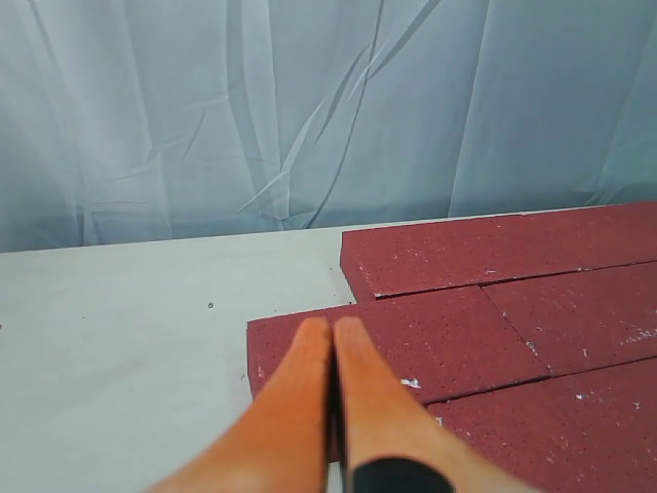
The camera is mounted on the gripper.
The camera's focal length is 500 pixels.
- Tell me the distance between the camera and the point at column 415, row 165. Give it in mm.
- Approximately 692 mm.
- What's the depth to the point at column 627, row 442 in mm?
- Approximately 368 mm.
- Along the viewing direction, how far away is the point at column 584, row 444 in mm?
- Approximately 365 mm.
